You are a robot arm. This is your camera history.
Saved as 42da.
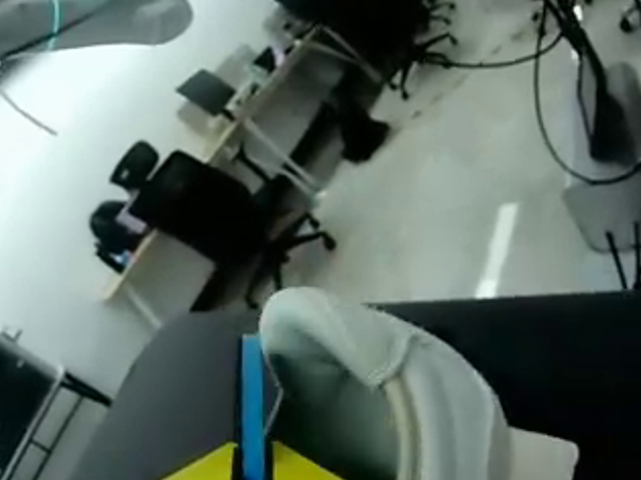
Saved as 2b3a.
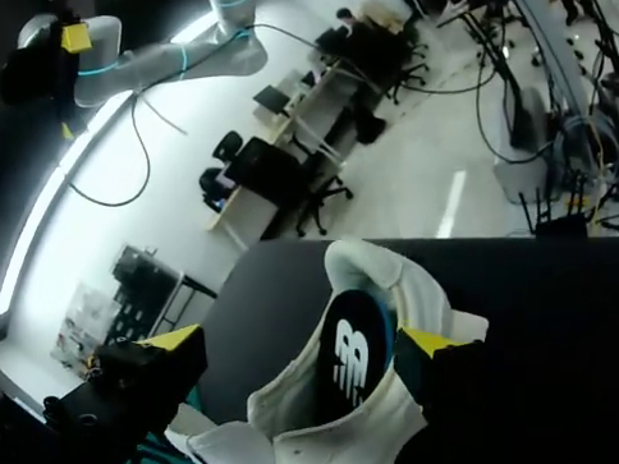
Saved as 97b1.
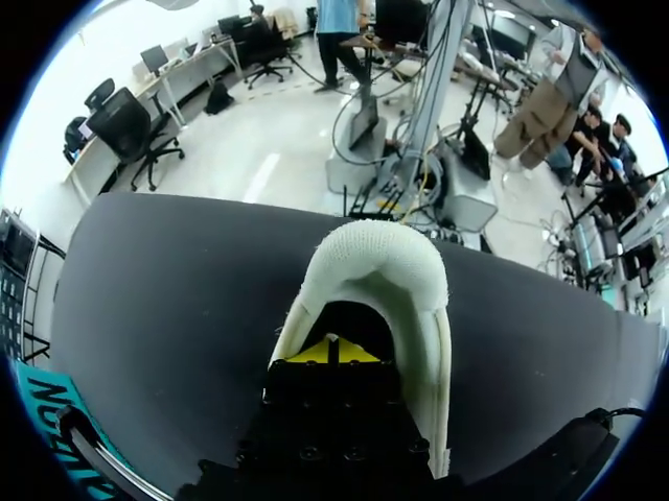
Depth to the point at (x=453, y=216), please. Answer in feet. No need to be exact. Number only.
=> 3
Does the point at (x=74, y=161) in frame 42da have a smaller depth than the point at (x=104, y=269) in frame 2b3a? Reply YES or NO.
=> NO
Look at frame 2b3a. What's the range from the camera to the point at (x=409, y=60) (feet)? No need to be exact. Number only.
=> 10
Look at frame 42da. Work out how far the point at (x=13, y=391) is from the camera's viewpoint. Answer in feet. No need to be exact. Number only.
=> 6
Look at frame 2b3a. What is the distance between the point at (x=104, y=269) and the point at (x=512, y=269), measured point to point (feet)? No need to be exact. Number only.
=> 11
